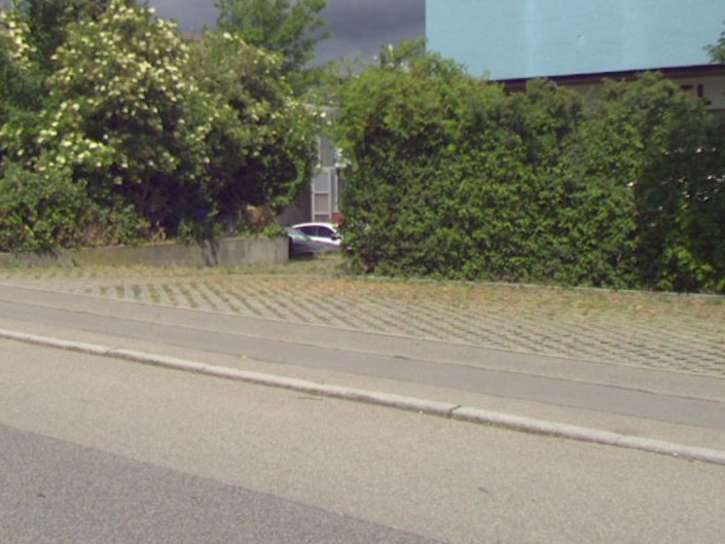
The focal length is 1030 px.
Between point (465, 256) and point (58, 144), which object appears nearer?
point (465, 256)

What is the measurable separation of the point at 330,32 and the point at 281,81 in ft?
105

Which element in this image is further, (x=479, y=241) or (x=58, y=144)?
(x=58, y=144)

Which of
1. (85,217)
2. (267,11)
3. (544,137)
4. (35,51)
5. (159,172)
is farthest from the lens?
(267,11)

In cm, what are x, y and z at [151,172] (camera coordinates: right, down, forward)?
(-398, -181, 1907)

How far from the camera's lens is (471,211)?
16.2 meters

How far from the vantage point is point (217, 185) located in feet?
68.0

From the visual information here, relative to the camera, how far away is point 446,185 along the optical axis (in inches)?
645

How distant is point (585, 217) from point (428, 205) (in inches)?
97.2

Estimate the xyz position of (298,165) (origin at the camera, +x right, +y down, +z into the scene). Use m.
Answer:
(-1.45, -2.32, 23.04)

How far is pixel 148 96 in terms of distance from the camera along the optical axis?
1838cm

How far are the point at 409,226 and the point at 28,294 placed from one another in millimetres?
6989

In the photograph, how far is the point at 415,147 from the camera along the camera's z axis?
1660cm

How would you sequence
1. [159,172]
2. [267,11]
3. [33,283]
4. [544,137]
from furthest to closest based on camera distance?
1. [267,11]
2. [159,172]
3. [544,137]
4. [33,283]

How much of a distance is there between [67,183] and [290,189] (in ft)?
20.7

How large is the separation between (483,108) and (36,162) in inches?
328

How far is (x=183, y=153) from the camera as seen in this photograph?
1931 cm

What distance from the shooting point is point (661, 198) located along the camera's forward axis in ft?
48.5

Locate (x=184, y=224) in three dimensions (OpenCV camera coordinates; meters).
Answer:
(-3.49, -0.88, 19.96)

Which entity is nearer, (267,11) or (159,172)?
(159,172)

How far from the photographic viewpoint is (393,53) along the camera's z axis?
1729 centimetres

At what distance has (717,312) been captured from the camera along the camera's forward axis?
470 inches

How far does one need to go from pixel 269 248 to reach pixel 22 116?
6.29m
